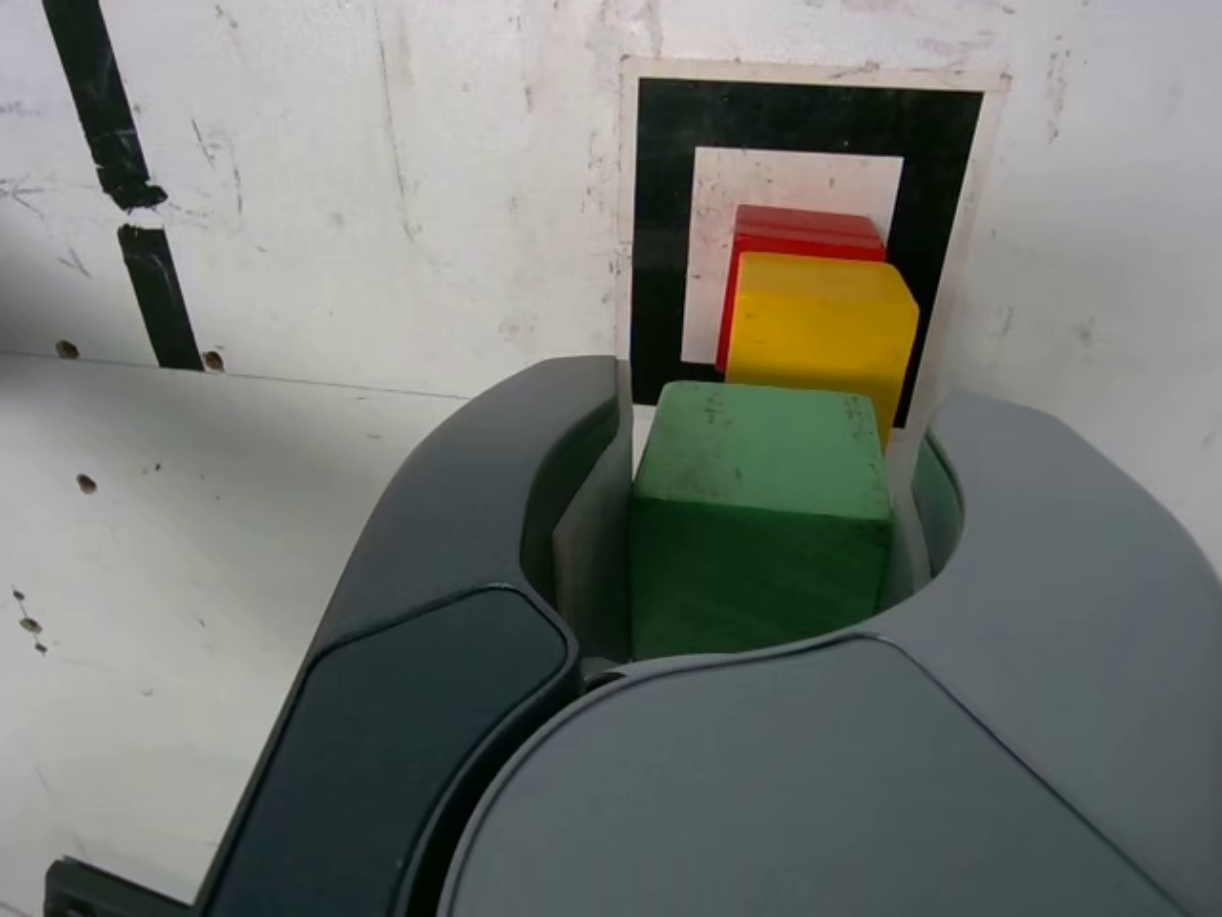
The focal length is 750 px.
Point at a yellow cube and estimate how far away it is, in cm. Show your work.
Position in the image: (821, 323)
Opposite edges: (734, 316), (908, 360)
Span in the image = sqrt((908 - 734)^2 + (360 - 316)^2) = 179 px
Real span ≈ 3.8 cm
Distance = focal length * real span / span in the image = 750 * 3.8 / 179 = 15.9 cm
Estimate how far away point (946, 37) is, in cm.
20.1
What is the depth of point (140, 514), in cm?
34.1
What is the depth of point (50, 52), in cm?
24.3
